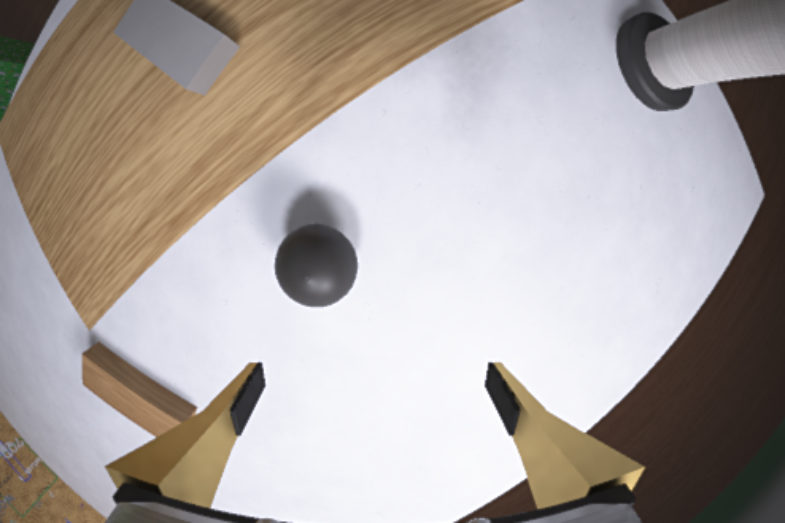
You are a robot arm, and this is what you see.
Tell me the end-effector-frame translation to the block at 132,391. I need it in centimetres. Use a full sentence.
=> For the jaws to reach the block at 132,391, they need to travel 24.1 cm left, 12.7 cm down and 12.6 cm forward.
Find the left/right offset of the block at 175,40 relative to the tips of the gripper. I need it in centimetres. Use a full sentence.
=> The lateral shift required before the jaws line up with the block at 175,40 is 14.7 cm left.
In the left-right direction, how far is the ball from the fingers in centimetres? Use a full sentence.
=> The left/right displacement of the ball relative to the tool tip is 3.6 cm left.
